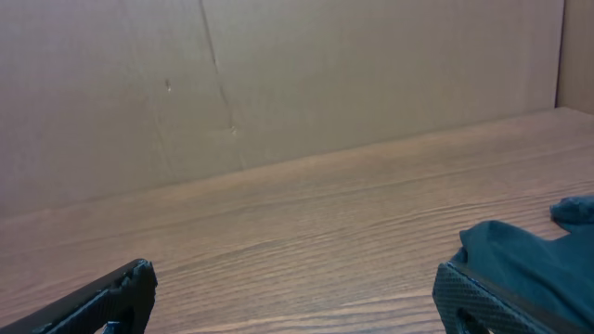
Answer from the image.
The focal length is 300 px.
approach-axis distance from the fingertips to the cloth seen at (541, 268)	12.7 centimetres.
end effector lateral offset to the cloth seen at (541, 268)	Right by 21.2 centimetres.
